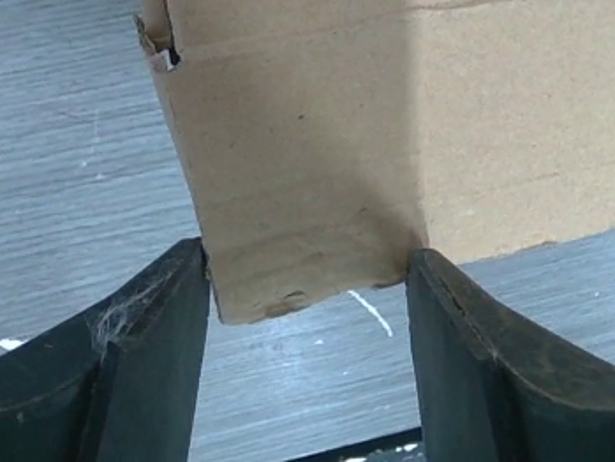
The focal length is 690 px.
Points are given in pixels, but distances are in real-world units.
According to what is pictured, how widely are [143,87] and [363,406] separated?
6.93 inches

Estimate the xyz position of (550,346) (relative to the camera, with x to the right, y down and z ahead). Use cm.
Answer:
(3.1, 1.5, 9.0)

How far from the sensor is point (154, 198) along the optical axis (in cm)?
22.8

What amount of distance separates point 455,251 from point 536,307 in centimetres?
16.3

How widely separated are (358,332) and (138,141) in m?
0.12

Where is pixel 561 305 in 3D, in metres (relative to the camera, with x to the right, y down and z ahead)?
(0.110, 0.032, 0.303)

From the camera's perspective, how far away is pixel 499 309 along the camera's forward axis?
0.10 meters

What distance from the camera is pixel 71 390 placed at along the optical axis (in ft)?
0.23

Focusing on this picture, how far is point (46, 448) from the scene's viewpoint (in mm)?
62

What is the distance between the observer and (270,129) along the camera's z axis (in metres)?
0.13

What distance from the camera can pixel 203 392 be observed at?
28.4 centimetres

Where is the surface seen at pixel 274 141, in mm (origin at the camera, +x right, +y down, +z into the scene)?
(-6, -17, 128)

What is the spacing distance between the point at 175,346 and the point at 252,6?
58 mm

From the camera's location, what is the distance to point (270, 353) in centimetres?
28.0

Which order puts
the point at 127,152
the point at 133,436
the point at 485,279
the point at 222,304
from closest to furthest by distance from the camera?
the point at 133,436 → the point at 222,304 → the point at 127,152 → the point at 485,279

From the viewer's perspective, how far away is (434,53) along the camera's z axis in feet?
0.42

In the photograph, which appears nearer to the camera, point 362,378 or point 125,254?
point 125,254

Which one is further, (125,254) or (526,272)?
(526,272)

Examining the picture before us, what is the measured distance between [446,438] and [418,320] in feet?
0.10

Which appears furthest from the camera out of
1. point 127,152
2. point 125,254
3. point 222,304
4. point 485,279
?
point 485,279

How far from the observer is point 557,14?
0.13 metres

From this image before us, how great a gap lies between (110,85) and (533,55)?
125mm
